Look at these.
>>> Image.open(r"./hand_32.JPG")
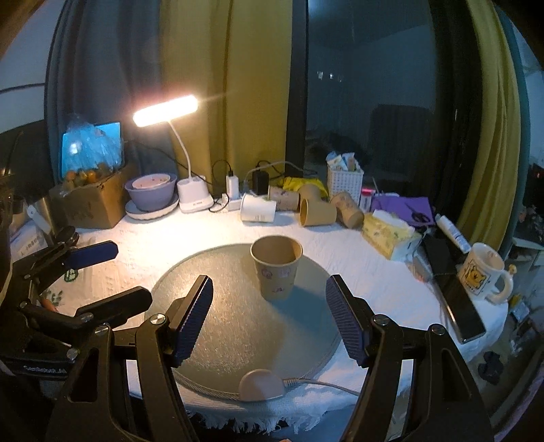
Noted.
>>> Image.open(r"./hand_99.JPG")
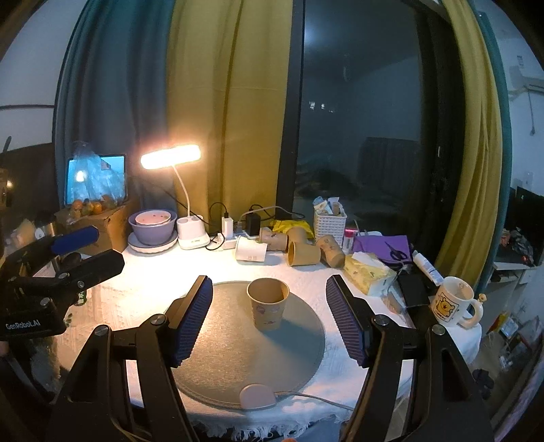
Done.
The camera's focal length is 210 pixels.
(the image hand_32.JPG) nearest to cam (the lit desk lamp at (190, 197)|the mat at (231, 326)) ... the mat
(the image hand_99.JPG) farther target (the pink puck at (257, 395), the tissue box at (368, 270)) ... the tissue box
